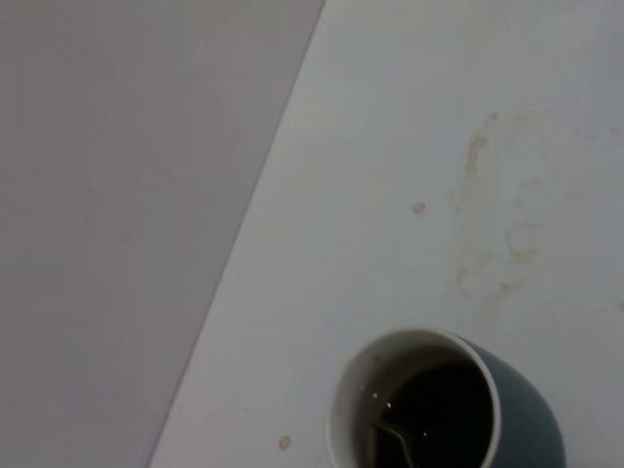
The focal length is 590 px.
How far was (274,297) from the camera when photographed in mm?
456

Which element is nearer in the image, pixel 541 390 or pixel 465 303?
pixel 541 390

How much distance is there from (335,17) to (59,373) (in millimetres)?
418

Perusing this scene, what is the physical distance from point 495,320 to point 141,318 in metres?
0.249

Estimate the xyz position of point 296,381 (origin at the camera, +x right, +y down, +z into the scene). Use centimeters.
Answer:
(-0.6, 9.9, 40.5)

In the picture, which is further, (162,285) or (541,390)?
(162,285)

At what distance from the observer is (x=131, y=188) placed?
42.9cm

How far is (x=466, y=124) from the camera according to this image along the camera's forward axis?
42.9cm

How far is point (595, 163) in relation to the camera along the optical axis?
0.357 meters

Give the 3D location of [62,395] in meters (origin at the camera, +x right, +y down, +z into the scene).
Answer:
(-0.157, 0.103, 0.389)

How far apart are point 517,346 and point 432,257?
0.084m

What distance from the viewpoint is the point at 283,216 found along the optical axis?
495 mm

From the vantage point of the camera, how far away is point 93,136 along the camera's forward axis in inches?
15.85

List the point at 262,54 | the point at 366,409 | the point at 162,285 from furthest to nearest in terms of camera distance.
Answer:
the point at 262,54 > the point at 162,285 > the point at 366,409

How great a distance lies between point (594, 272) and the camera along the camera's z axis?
32.5cm

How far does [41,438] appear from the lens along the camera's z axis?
1.238ft

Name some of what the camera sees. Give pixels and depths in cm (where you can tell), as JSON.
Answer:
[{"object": "cup", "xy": [522, 414]}, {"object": "blue spoon", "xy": [394, 441], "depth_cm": 30.5}]

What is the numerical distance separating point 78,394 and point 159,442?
0.085 metres
